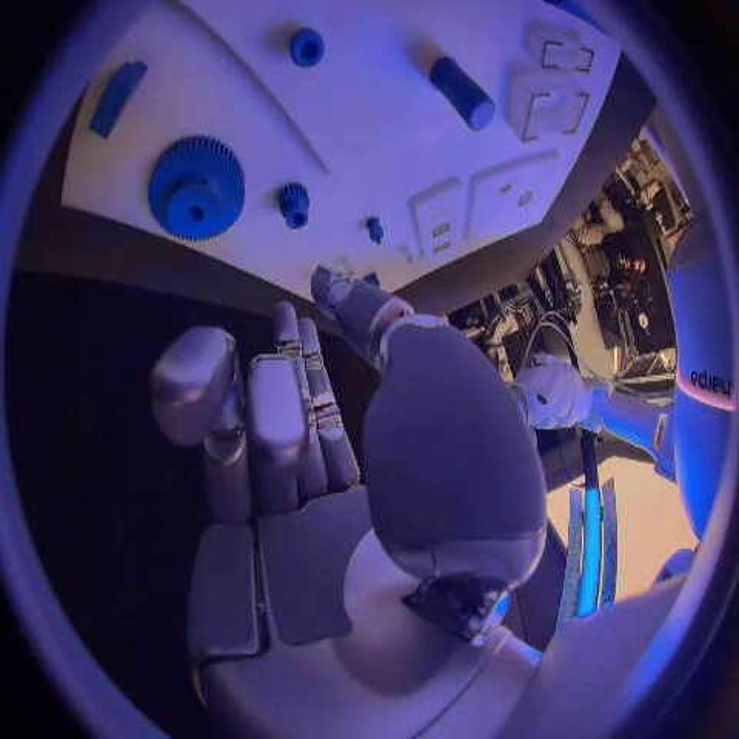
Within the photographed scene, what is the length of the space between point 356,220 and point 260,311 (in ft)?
0.517

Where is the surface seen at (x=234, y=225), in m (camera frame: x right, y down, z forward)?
(-0.099, -0.087, 0.126)

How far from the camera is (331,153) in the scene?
106 millimetres

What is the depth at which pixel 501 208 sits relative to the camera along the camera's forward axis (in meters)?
0.195

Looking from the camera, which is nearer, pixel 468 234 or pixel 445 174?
pixel 445 174

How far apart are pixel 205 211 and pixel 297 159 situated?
0.062 metres

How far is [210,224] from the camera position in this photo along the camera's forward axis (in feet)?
0.304

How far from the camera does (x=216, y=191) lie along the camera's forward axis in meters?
0.079

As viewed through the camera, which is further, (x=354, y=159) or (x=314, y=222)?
(x=314, y=222)

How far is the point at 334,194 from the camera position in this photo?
0.139 meters

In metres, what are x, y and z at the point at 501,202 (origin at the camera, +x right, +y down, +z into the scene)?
(0.161, -0.156, 0.183)

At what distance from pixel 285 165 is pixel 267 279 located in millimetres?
114

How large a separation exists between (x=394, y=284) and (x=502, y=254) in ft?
0.764

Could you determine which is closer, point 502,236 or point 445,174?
point 445,174

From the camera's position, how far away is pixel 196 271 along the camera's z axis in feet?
0.490

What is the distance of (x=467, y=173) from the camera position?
0.477 feet

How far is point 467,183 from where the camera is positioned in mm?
157

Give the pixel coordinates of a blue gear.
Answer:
(196, 185)
